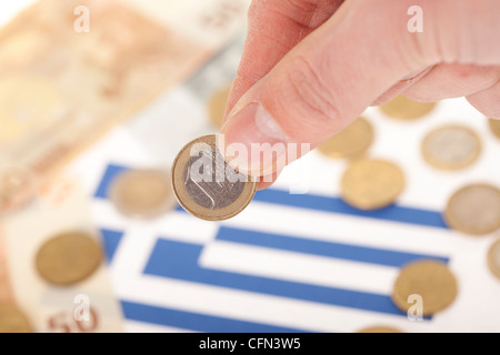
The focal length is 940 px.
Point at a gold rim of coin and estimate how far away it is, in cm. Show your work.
Position in the image: (189, 199)
Edges: (179, 152), (233, 215)
Size in pixels = sqrt((233 - 179)**2 + (215 - 152)**2) = 83 px
Physical size ~ 2.3 cm
Distance from the camera = focal length * physical size / size in pixels = 940 * 2.3 / 83 = 26.0 cm
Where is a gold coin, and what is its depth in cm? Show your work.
Position in the image: (209, 182)
Edges: (181, 150), (237, 213)
Size in pixels = sqrt((237 - 181)**2 + (213 - 150)**2) = 84 px
Physical size ~ 2.3 cm
Distance from the camera = focal length * physical size / size in pixels = 940 * 2.3 / 84 = 25.7 cm
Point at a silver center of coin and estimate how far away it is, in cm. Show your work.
Position in the image: (212, 180)
Edges: (190, 158), (233, 201)
Size in pixels = sqrt((233 - 190)**2 + (201 - 158)**2) = 61 px
Physical size ~ 1.7 cm
Distance from the camera = focal length * physical size / size in pixels = 940 * 1.7 / 61 = 26.2 cm
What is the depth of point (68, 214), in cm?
33.6
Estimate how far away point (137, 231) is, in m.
0.33
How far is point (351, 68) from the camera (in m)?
0.22
